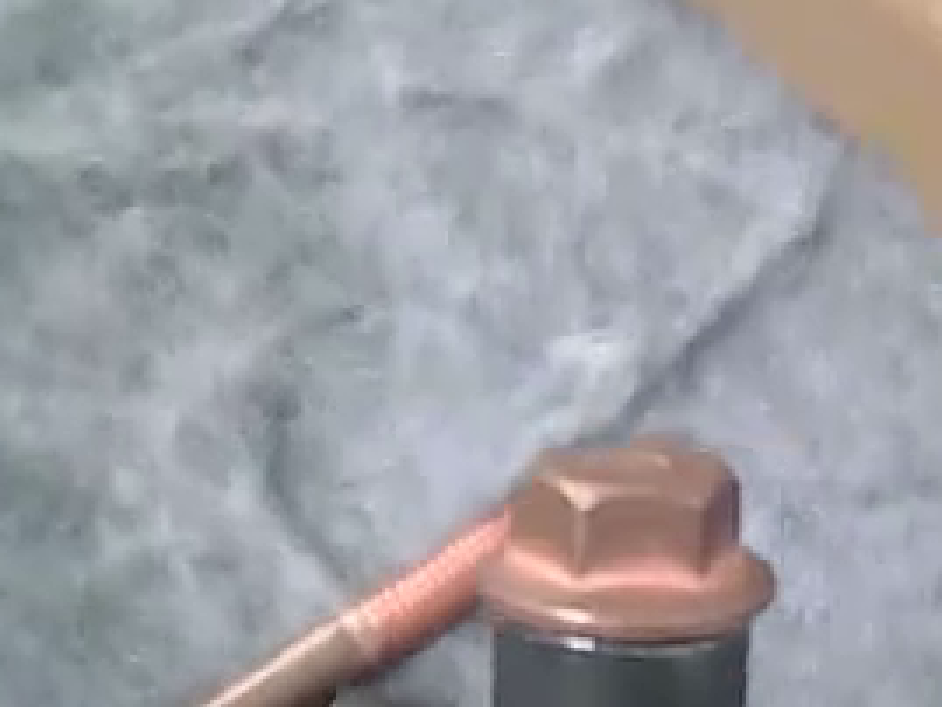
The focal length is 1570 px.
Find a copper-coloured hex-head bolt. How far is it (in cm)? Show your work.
Pixel: (628, 554)
Opposite edges: (502, 550), (740, 534)
Size in the image = sqrt((740 - 502)^2 + (550 - 534)^2) = 239 px
True size ≈ 1.8 cm
Distance = focal length * true size / size in the image = 1570 * 1.8 / 239 = 11.8 cm
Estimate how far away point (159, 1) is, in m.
0.235
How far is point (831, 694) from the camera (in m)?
0.192
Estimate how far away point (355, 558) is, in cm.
20.0
